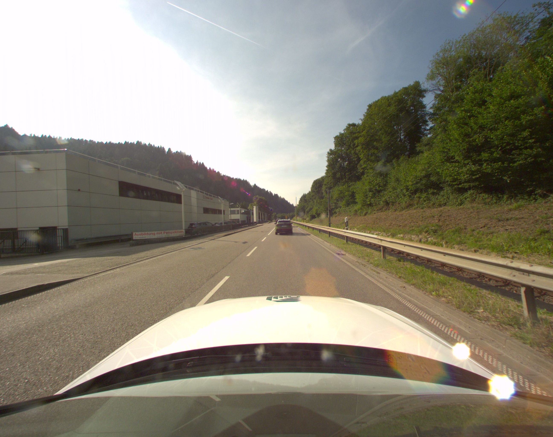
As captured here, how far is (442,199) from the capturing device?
1875cm

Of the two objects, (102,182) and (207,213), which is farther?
(207,213)

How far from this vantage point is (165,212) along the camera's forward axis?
89.3 ft

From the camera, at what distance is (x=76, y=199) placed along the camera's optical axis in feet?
52.2

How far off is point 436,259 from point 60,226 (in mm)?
22163

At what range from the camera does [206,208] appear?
4320 centimetres

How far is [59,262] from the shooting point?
8.09m

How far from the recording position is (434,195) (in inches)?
818

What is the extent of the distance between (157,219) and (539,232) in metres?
31.4

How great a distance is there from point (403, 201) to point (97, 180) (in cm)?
3165

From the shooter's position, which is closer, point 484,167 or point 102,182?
point 484,167

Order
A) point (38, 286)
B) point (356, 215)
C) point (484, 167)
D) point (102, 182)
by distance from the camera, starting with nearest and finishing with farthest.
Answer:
1. point (38, 286)
2. point (484, 167)
3. point (102, 182)
4. point (356, 215)

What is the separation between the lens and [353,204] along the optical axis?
48080 mm

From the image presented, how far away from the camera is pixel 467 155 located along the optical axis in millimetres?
14072

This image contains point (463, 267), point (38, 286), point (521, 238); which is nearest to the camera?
point (463, 267)

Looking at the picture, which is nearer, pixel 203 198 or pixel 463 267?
pixel 463 267

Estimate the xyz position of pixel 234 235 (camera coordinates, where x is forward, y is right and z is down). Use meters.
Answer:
(20.26, -4.47, 1.74)

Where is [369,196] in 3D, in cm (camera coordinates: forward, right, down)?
(3488, 1502, -342)

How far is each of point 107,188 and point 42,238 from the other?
6.58 m

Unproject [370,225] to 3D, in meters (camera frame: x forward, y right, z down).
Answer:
(25.70, 11.22, 1.06)

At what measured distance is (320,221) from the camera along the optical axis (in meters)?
67.3

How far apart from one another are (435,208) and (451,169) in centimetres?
567

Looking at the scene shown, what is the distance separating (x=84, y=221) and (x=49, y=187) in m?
3.09
